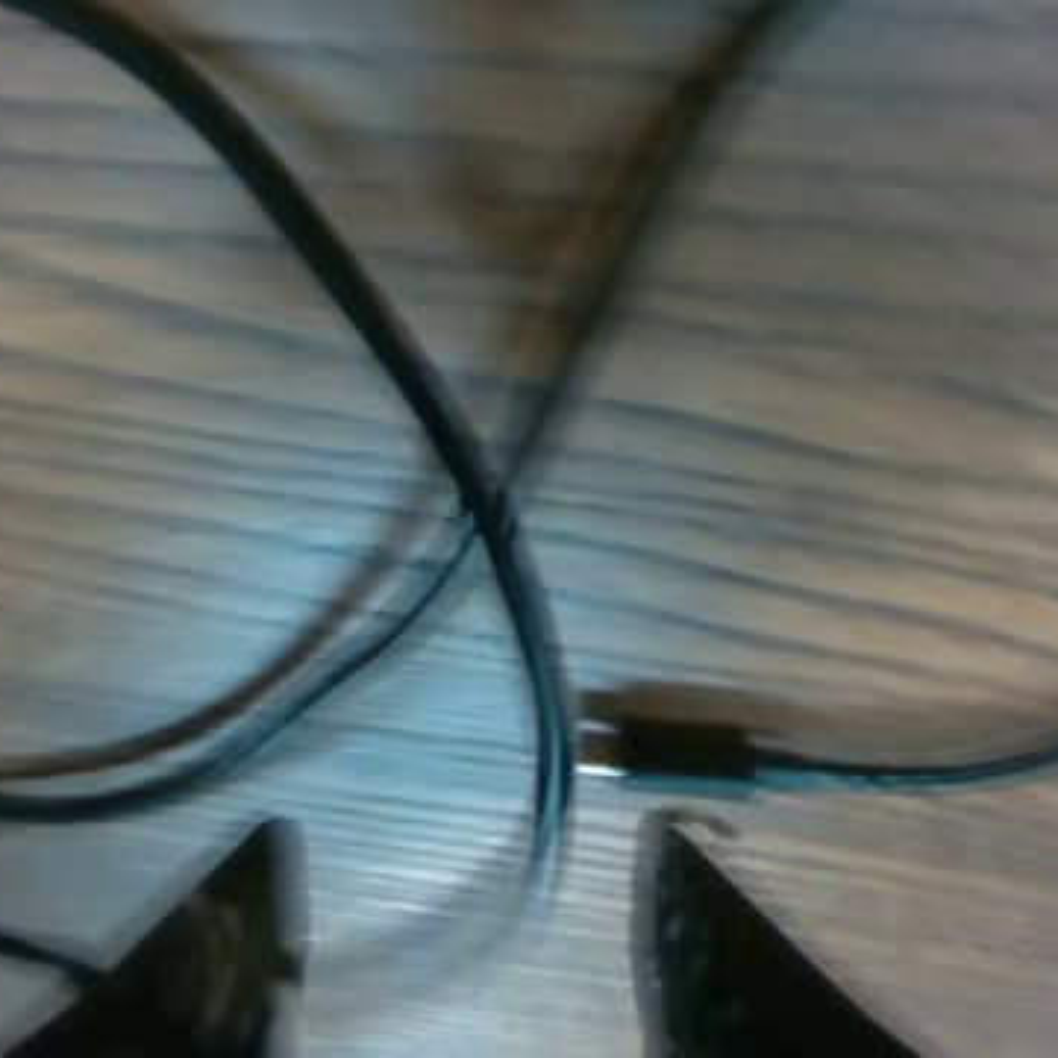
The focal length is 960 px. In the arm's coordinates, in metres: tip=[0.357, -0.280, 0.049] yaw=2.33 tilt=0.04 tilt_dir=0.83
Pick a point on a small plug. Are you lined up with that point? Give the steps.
Small plug: at (677, 747)
Where the gripper would land: (470, 580)
Offset right in the picture ≈ 0.035 m
Offset up in the picture ≈ -0.032 m
Picture right, in the arm's axes = (cos(yaw), sin(yaw)) = (cos(2.33), sin(2.33)) = (-0.688, 0.725)
Picture up, in the arm's axes = (-sin(yaw), cos(yaw)) = (-0.725, -0.688)
Move = offset right × picture right + offset up × picture up = 0.035 × (-0.688, 0.725) + (-0.032) × (-0.725, -0.688) = (-0.001, 0.047) m
New position = tip + move = (0.357, -0.280) + (-0.001, 0.047) = (0.356, -0.233) m
Distance to move = √((-0.001)² + 0.047²) = 0.047 m
Lined up (within 0.02 m)? 0.047 ≥ 0.02, so no
